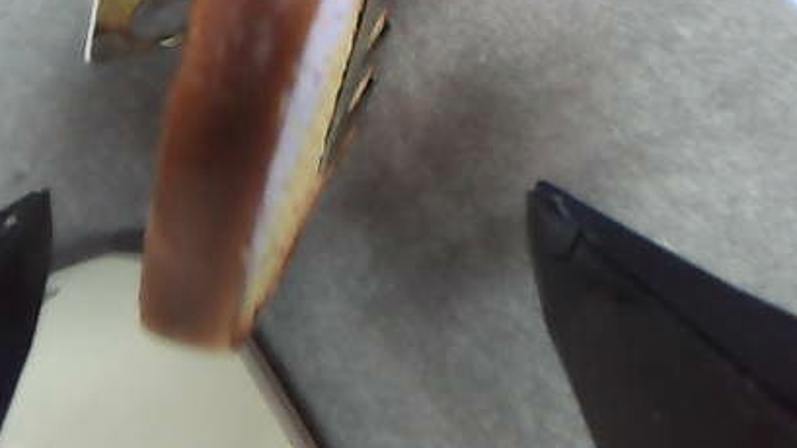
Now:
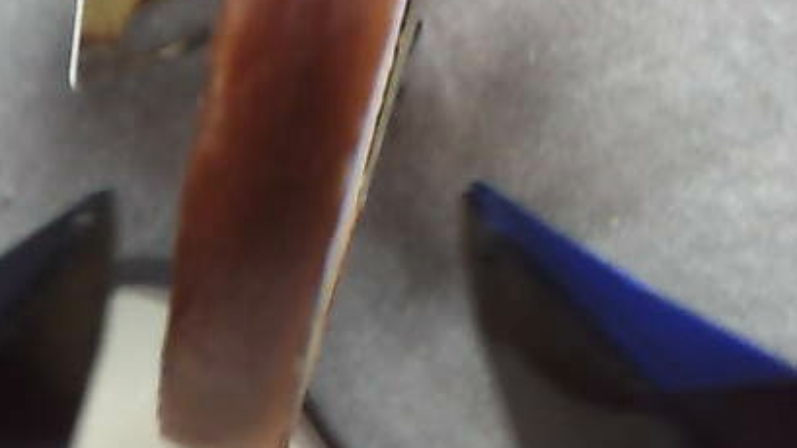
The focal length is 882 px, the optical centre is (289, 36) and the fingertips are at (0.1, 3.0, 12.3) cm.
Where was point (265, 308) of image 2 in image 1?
[220, 203]
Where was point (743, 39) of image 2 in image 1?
[658, 49]
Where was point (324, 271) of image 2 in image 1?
[267, 181]
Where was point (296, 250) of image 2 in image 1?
[243, 161]
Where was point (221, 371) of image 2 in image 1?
[184, 257]
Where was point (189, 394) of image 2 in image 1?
[160, 278]
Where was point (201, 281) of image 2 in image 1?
[171, 186]
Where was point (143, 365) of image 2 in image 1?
[134, 320]
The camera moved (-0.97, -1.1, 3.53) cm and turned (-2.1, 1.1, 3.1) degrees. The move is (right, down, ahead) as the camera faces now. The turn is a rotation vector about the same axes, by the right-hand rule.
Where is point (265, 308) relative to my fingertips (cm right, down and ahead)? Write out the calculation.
Match in image 1: (220, 203)
Lens distortion: small
Corrected for the turn = (220, 203) rotated by (2.1, -1.1, -3.1) degrees = (212, 174)
Disparity in y = 174 - 308 = -134 px
Pixels from centre = 174 - 36 = 138 px
Depth = (focal length * move down - pixels from centre * move ahead) / disparity = (882 * (-1.1) - 138 * 3.53) / (-134) = (-970.2 - 487.14) / (-134) = -1457.34 / (-134) = 10.9 cm
Right of the camera = (x - centre x) * depth / focal length = (265 - 289) * 10.9 / 882 = -0.3 cm
Down from the camera = (y - centre y) * depth / focal length = (308 - 36) * 10.9 / 882 = 3.4 cm
From the fingertips = (right, down, depth) - fingertips = (-0.3, 3.4, 10.9) - (0.1, 3.0, 12.3) = (-0.4, 0.4, -1.4) cm
Would the fingertips close on that exact spot? yes
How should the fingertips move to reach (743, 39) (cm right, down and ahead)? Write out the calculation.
Match in image 1: (658, 49)
Lens distortion: small
Corrected for the turn = (658, 49) rotated by (2.1, -1.1, -3.1) degrees = (638, -3)
Disparity in x = 638 - 743 = -105 px
Pixels from centre = 638 - 289 = 349 px
Depth = (focal length * move right - pixels from centre * move ahead) / disparity = (882 * (-0.97) - 349 * 3.53) / (-105) = (-855.54 - 1231.97) / (-105) = -2087.51 / (-105) = 19.9 cm
Right of the camera = (x - centre x) * depth / focal length = (743 - 289) * 19.9 / 882 = 10.2 cm
Down from the camera = (y - centre y) * depth / focal length = (39 - 36) * 19.9 / 882 = 0.1 cm
From the fingertips = (right, down, depth) - fingertips = (10.2, 0.1, 19.9) - (0.1, 3.0, 12.3) = (10.1, -2.9, 7.6) cm
Would the fingertips close on that exact spot? no
